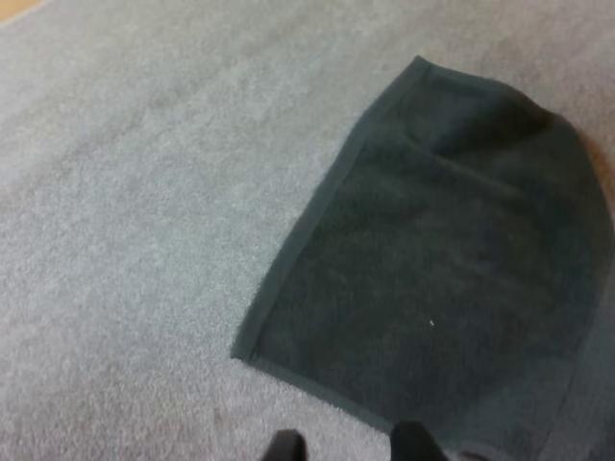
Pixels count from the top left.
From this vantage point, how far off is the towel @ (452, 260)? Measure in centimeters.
37.2 centimeters.

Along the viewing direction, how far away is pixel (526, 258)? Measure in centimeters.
37.7 centimeters.

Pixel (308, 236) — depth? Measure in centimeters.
36.3 centimeters.

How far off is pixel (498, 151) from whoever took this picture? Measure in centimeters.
39.6 centimeters.

